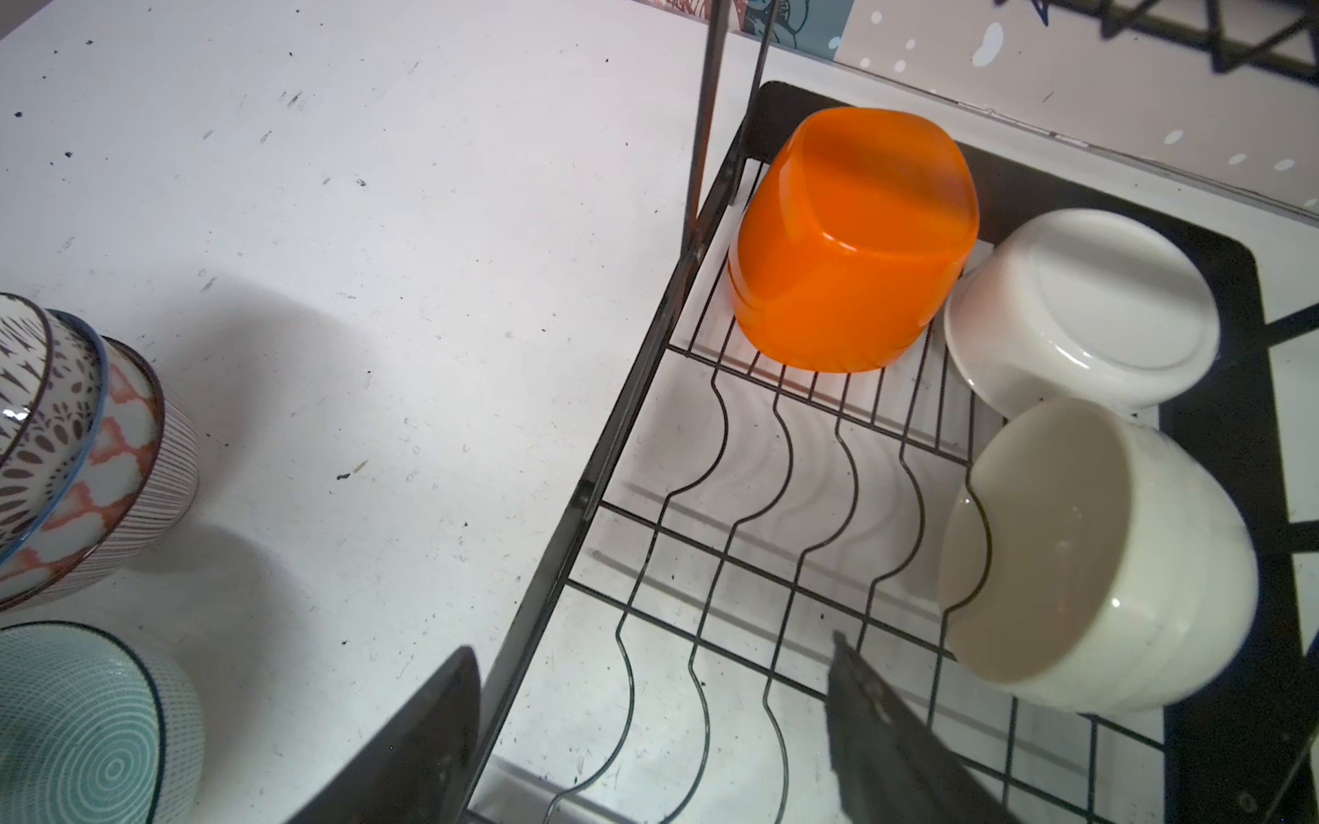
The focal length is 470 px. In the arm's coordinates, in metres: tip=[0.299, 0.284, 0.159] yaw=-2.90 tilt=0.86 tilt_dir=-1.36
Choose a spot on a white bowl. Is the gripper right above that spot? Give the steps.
White bowl: pixel (1110, 613)
Going straight down, the gripper lands at: (639, 635)
Gap right in the image ≈ 0.140 m
Gap up in the image ≈ 0.010 m
Image right, in the arm's axes = (cos(yaw), sin(yaw)) = (cos(-2.90), sin(-2.90)) = (-0.971, -0.239)
Image up, in the arm's axes = (-sin(yaw), cos(yaw)) = (0.239, -0.971)
Move = gap right · image right + gap up · image up = 0.140 · (-0.971, -0.239) + 0.010 · (0.239, -0.971) = (-0.134, -0.043) m
Goal = tip + move = (0.299, 0.284) + (-0.134, -0.043) = (0.165, 0.241) m
Length of the move = √((-0.134)² + (-0.043)²) = 0.141 m
Lined up (within 0.02 m)? 0.141 ≥ 0.02, so no
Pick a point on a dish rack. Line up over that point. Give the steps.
Dish rack: pixel (749, 530)
Going straight down, the gripper lands at: (639, 635)
Gap right in the image ≈ 0.058 m
Gap up in the image ≈ 0.047 m
Image right, in the arm's axes = (cos(yaw), sin(yaw)) = (cos(-2.90), sin(-2.90)) = (-0.971, -0.239)
Image up, in the arm's axes = (-sin(yaw), cos(yaw)) = (0.239, -0.971)
Move = gap right · image right + gap up · image up = 0.058 · (-0.971, -0.239) + 0.047 · (0.239, -0.971) = (-0.045, -0.059) m
Goal = tip + move = (0.299, 0.284) + (-0.045, -0.059) = (0.254, 0.225) m
Length of the move = √((-0.045)² + (-0.059)²) = 0.074 m
Lined up to begin with (within 0.02 m)? 0.074 ≥ 0.02, so no
